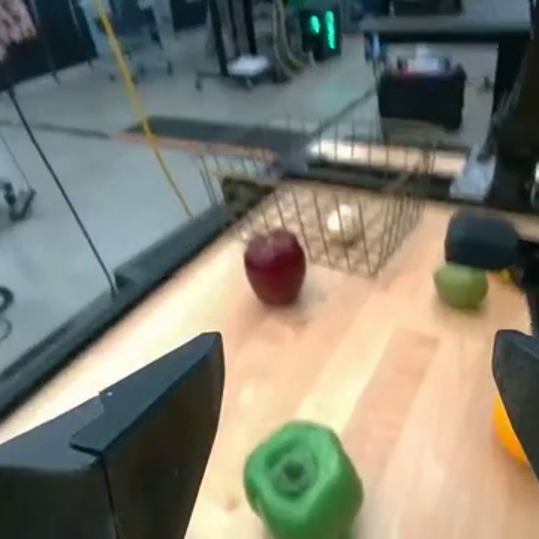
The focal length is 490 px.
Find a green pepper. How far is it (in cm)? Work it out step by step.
Position in the image: (301, 479)
Opposite edges: (244, 479), (360, 479)
Apparent size = 360 - 244 = 116 px
Actual size ≈ 7.7 cm
Depth = focal length * actual size / apparent size = 490 * 7.7 / 116 = 32.5 cm
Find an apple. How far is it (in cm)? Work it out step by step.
Position in the image: (274, 261)
Opposite edges: (275, 229), (275, 304)
Apparent size = 304 - 229 = 75 px
Actual size ≈ 8.5 cm
Depth = focal length * actual size / apparent size = 490 * 8.5 / 75 = 55.5 cm
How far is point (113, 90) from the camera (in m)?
4.703
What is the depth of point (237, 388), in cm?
47.7
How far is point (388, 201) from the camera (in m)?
0.746
